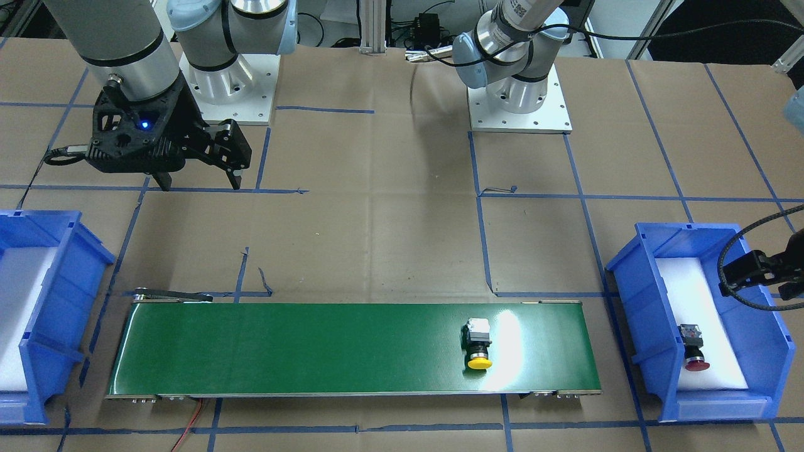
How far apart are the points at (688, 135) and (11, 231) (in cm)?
147.9
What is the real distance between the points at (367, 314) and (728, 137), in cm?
102.9
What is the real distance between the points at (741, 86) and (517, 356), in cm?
108.4
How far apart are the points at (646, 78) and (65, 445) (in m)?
1.529
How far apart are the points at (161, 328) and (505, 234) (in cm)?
67.7
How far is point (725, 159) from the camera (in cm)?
108.4
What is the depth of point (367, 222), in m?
0.939
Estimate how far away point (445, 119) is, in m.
1.091
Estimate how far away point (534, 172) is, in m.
1.029
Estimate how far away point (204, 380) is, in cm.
69.4
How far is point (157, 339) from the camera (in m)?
0.722
